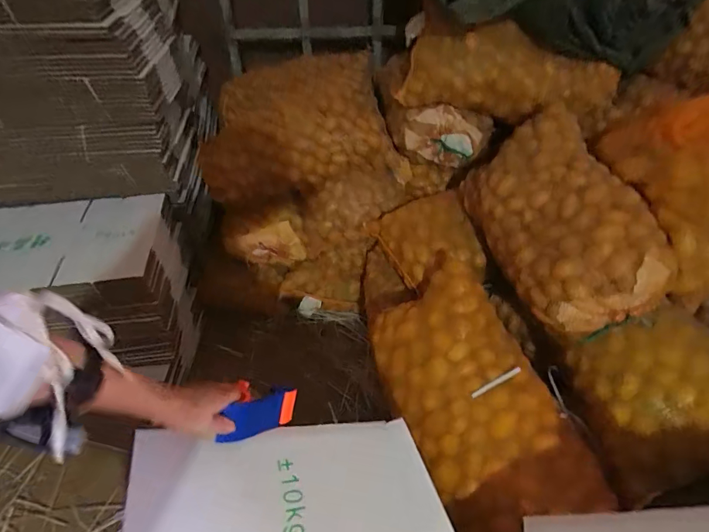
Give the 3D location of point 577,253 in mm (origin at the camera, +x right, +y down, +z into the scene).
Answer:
(457, -25, 827)

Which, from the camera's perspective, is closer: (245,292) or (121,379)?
(121,379)

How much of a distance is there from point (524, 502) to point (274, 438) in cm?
46.7

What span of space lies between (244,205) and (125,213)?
1.317 ft

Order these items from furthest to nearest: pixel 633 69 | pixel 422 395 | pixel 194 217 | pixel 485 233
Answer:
pixel 194 217
pixel 633 69
pixel 485 233
pixel 422 395

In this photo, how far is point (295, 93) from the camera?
1.425 metres

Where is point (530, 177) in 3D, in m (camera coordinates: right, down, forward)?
(0.431, -0.218, 0.994)

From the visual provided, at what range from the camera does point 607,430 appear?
32.88 inches

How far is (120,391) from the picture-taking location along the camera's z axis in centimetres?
47.4

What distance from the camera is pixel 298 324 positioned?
1675 mm

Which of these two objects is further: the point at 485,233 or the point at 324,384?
the point at 324,384

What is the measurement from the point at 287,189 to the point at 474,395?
37.61 inches

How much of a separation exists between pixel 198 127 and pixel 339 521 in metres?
1.642

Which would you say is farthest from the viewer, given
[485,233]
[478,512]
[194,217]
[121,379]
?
[194,217]

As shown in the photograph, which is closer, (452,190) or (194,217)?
(452,190)

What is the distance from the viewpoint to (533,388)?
2.826ft

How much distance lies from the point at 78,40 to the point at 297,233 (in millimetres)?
857

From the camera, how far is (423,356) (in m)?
0.946

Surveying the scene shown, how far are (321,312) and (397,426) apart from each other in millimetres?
967

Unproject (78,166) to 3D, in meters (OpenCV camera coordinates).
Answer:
(-0.950, -0.344, 1.448)

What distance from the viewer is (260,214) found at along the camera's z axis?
1.548 m

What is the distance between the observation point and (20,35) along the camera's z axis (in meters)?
1.229

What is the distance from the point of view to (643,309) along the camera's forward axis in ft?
2.649
